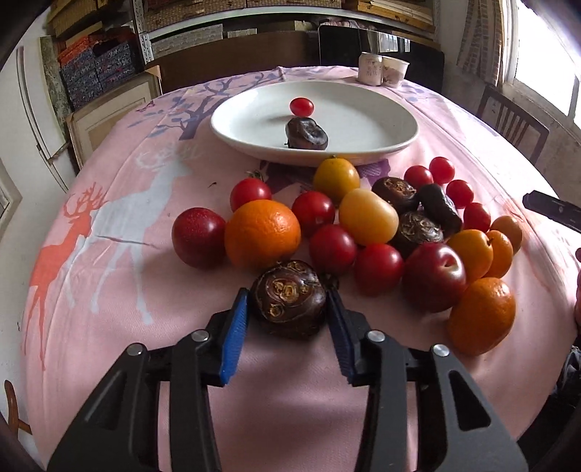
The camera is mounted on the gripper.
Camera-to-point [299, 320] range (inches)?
4.1
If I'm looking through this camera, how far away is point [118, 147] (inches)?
11.1
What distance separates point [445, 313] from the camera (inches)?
4.4
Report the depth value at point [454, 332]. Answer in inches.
3.6
